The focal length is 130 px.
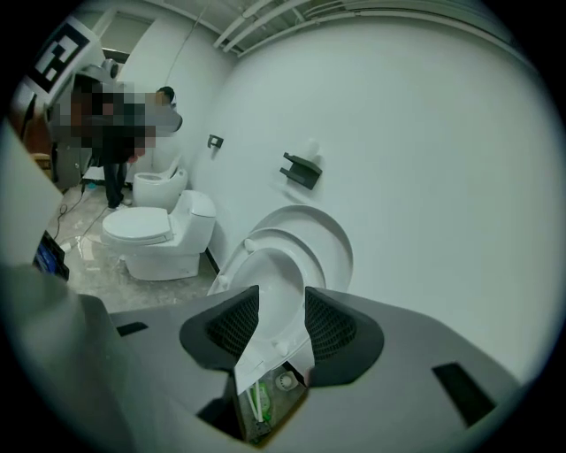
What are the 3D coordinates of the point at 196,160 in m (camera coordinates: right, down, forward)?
(-1.197, -0.880, 1.556)

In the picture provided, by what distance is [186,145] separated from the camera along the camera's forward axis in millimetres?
1572

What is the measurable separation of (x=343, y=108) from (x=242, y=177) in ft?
2.381

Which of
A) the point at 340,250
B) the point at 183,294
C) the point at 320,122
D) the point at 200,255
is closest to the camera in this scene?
the point at 340,250

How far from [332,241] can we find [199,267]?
118.9cm

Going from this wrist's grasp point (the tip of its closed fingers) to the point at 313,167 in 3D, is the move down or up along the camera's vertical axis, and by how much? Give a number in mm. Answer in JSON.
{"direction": "up", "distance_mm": 271}

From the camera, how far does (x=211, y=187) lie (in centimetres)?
117.6

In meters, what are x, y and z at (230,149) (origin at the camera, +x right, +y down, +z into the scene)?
(-0.450, -0.632, 1.009)

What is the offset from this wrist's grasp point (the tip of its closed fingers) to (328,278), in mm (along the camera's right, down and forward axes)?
(132, 96, 234)

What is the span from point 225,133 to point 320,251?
1399 millimetres

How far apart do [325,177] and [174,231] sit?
3.069ft

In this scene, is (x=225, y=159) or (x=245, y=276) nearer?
(x=245, y=276)

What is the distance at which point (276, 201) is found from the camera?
69.4cm

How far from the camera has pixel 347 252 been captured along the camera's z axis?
0.320 metres

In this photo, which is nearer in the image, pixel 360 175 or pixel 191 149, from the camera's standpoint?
pixel 360 175

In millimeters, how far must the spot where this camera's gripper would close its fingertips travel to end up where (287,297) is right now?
333

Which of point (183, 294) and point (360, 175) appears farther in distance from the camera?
point (183, 294)

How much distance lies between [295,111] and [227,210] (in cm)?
81.7

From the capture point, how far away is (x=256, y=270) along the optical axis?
0.452m

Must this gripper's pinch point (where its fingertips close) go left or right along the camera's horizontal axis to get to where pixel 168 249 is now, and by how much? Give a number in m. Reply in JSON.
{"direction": "left", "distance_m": 0.694}

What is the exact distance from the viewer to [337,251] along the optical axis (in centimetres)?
34.1

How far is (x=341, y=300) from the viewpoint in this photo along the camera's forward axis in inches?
3.08

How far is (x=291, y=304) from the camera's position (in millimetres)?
377

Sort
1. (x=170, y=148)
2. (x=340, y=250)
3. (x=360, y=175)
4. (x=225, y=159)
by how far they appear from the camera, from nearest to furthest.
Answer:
1. (x=340, y=250)
2. (x=360, y=175)
3. (x=225, y=159)
4. (x=170, y=148)

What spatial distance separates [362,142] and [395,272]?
50.5cm

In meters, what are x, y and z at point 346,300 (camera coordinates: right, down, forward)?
(0.042, 0.051, 0.077)

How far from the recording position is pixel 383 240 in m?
0.398
